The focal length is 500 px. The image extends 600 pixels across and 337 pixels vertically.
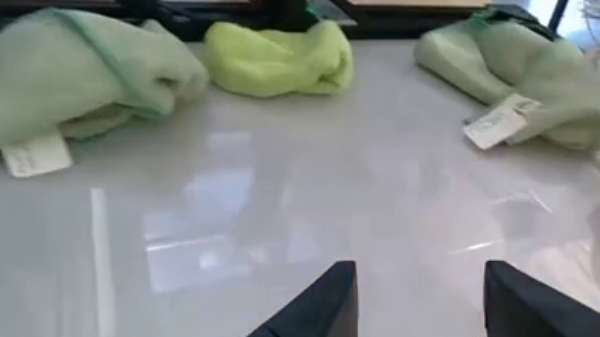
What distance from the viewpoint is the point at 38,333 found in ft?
0.841

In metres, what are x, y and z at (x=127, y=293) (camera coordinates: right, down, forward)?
(-0.091, 0.067, 0.278)

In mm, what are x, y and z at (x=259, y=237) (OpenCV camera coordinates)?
(-24, 43, 318)

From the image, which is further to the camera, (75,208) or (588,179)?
(588,179)

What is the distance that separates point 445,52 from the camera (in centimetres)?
53.7

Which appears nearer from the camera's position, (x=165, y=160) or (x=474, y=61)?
(x=165, y=160)

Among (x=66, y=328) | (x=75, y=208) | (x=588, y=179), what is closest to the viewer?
(x=66, y=328)

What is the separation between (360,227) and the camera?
0.334 m

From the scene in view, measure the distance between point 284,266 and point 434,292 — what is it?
0.094 meters

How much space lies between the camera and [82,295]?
0.275 m

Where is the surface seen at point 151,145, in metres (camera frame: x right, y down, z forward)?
(-0.105, -0.016, 0.382)

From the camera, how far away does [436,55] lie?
1.772 feet

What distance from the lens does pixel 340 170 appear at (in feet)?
1.253

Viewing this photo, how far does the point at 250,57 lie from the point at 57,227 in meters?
0.216

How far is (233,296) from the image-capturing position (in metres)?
0.280

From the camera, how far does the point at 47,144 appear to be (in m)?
0.355

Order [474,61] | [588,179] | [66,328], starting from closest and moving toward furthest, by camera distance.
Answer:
[66,328], [588,179], [474,61]

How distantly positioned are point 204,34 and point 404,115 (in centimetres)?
22.4

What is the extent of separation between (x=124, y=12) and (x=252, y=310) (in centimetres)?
37.0

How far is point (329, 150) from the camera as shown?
40.1 centimetres

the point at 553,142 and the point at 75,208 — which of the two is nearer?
the point at 75,208

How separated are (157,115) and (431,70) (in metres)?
0.310

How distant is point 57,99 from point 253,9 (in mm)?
294
